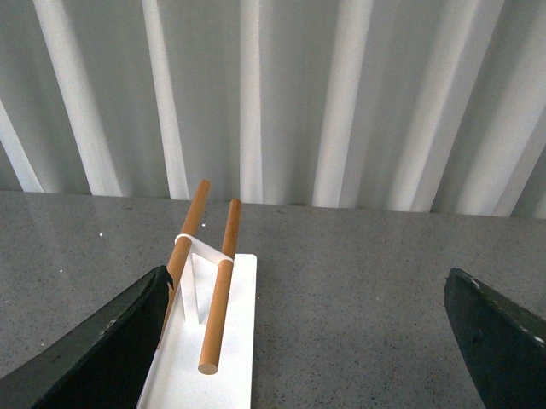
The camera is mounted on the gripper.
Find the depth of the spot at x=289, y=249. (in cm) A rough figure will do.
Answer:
55 cm
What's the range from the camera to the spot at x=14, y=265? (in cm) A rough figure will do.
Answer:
49 cm
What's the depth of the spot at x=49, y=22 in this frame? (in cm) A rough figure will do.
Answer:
49 cm
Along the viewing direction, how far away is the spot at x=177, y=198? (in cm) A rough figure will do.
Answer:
68 cm
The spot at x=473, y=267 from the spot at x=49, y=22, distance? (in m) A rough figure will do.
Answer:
0.74 m
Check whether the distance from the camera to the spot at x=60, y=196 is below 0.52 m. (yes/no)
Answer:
no
